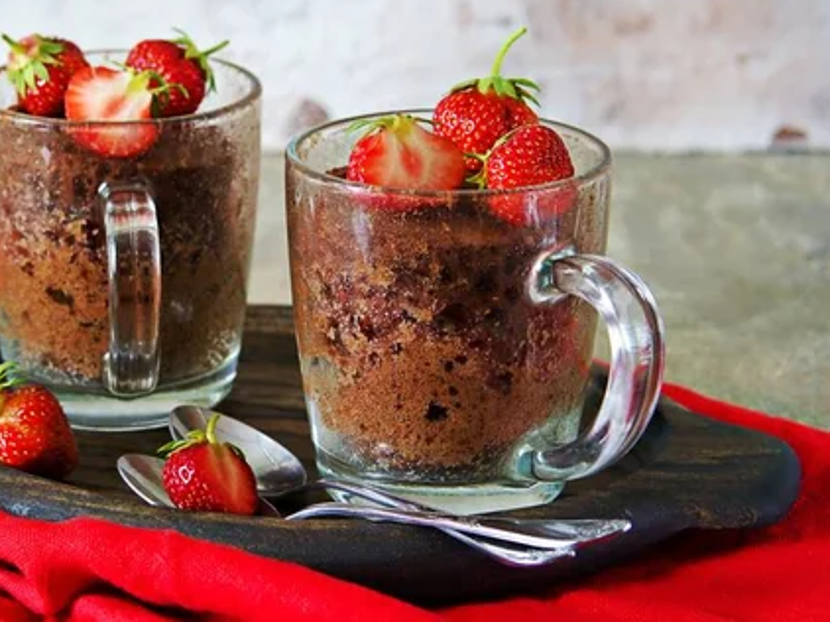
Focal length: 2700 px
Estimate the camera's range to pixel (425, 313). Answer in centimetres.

The distance between the camera and pixel (425, 313) comes out to 67.0 cm.

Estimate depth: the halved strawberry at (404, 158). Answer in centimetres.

From the lens, the halved strawberry at (404, 158) is about 66.9 cm away.

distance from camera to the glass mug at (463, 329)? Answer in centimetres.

Measured from the camera, the glass mug at (463, 329) is 67.0 cm away.

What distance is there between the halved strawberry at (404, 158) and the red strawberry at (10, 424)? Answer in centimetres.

Between the halved strawberry at (404, 158) and the red strawberry at (10, 424), the distance is 13.0 cm.

